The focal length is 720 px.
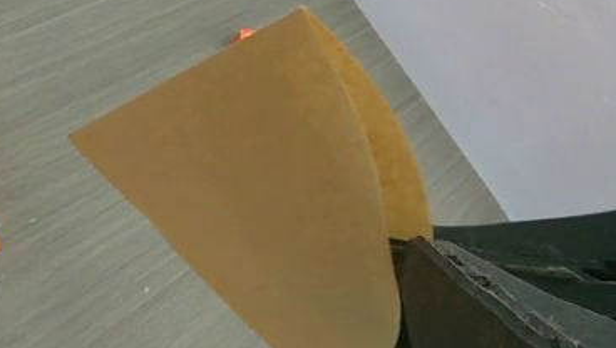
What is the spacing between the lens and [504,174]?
2.462ft

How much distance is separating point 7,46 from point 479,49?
0.441m

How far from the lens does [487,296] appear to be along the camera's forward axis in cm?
11.1

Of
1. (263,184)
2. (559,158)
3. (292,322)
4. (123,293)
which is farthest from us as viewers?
(559,158)

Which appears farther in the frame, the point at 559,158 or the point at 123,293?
the point at 559,158

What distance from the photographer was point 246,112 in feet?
0.533

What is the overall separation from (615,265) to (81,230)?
39.3cm

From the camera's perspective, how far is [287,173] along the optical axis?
168 millimetres

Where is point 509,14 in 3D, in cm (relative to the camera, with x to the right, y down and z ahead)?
(18.2, -14.7, 69.1)

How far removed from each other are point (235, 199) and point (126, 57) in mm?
409

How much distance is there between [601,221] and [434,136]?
0.570m

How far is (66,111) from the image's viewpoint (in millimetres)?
512

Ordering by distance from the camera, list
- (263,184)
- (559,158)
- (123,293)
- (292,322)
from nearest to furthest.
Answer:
(263,184), (292,322), (123,293), (559,158)

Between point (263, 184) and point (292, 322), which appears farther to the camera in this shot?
point (292, 322)

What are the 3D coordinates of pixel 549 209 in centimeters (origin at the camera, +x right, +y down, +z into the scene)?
(23.5, 3.5, 75.0)

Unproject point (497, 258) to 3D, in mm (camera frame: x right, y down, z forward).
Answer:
(43, 19, 172)

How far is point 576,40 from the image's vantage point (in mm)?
667

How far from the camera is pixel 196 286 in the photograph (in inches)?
20.42

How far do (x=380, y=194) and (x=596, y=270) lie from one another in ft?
0.157

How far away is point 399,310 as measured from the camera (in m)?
0.181

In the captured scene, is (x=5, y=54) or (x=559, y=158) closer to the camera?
(x=5, y=54)

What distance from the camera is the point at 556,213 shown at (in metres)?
0.749

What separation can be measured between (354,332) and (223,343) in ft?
1.097
